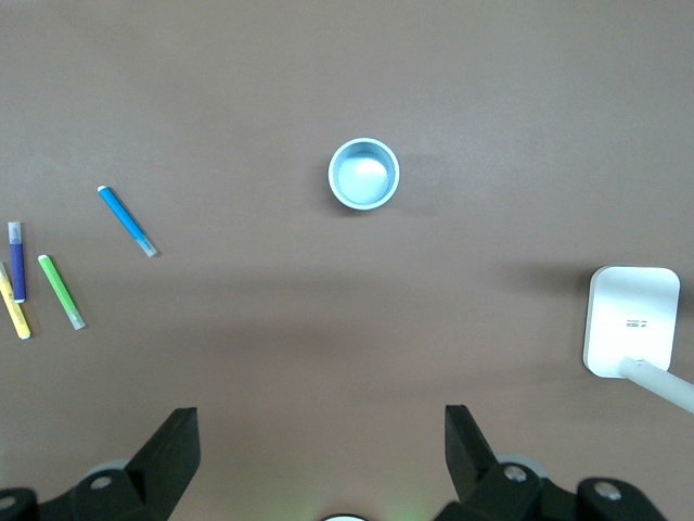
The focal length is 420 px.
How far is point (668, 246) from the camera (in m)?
0.611
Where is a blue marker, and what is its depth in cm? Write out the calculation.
Position in the image: (106, 194)
Edges: (100, 185), (153, 255)
Size in pixels = sqrt((153 - 100)^2 + (255 - 185)^2) = 88 px
Real size: about 13.3 cm
Distance = focal length * real size / size in pixels = 420 * 13.3 / 88 = 63.5 cm
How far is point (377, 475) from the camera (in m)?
0.691
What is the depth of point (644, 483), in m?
0.659
